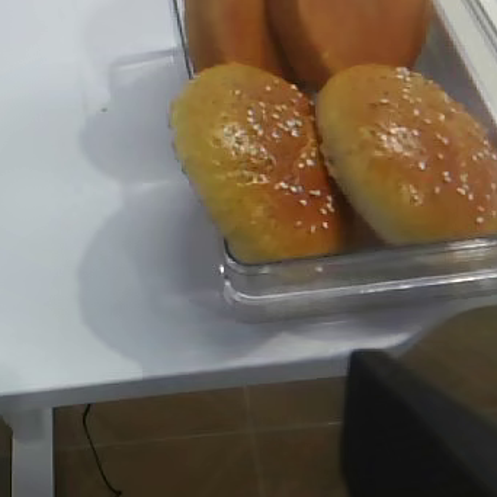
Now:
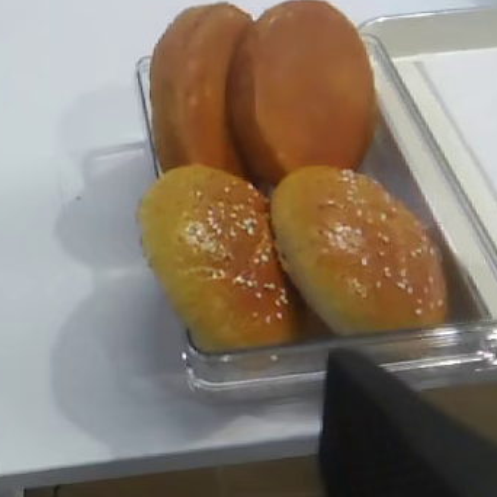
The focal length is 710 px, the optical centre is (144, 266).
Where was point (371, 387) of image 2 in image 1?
on the gripper
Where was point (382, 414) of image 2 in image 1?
on the gripper
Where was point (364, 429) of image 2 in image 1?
on the gripper
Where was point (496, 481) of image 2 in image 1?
on the gripper
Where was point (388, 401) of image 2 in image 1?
on the gripper
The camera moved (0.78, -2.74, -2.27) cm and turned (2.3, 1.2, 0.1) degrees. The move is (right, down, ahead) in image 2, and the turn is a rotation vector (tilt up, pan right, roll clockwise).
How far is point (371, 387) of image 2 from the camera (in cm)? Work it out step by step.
In image 1: it moves with the camera, so can't triangulate
Estimated depth ~ 10.4 cm
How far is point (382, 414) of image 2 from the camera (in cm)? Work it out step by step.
In image 1: it moves with the camera, so can't triangulate
Estimated depth ~ 9.5 cm
